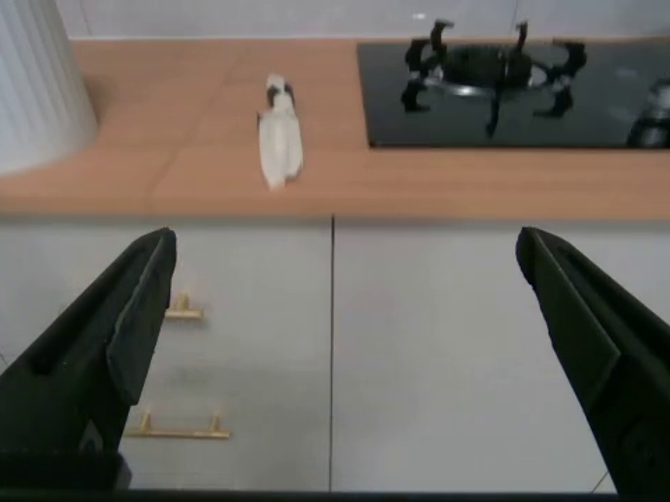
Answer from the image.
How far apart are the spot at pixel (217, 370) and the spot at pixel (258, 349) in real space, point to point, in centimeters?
7.5 centimeters
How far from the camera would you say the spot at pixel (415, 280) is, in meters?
0.460 meters
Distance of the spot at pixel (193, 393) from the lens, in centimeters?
61.1 centimeters
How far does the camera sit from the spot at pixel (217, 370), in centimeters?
57.3 centimeters
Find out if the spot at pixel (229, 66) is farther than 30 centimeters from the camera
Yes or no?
Yes
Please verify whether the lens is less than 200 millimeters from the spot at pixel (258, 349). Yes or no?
No
